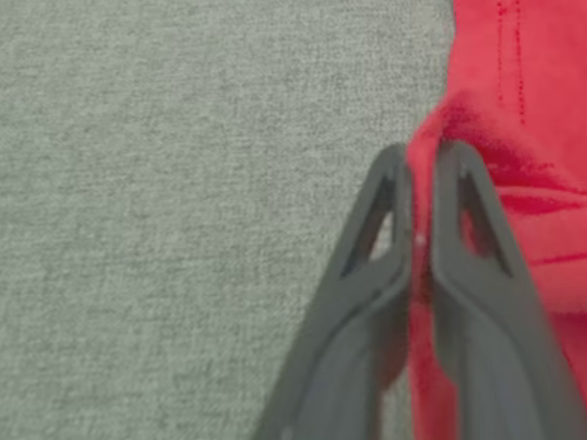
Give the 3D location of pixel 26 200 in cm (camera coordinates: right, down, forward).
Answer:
(-5.9, -0.5, 17.5)

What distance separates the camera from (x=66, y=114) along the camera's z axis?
190 millimetres

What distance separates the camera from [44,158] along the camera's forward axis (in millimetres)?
182

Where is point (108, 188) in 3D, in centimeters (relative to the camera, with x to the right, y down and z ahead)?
(-4.1, -0.7, 17.2)

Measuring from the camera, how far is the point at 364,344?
2.94 inches

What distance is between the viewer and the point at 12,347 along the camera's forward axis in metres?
0.153

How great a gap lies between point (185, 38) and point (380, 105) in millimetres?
63

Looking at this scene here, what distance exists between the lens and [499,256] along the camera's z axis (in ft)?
0.274

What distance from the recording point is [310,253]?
152mm

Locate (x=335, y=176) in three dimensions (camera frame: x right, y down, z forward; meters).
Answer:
(0.010, -0.010, 0.163)

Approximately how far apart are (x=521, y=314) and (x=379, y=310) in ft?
0.049

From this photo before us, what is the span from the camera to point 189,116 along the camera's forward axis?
182 mm

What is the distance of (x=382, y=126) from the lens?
6.62 inches

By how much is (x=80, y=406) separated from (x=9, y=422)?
0.013 meters

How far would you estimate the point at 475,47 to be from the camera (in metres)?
0.179

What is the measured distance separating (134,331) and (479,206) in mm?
83
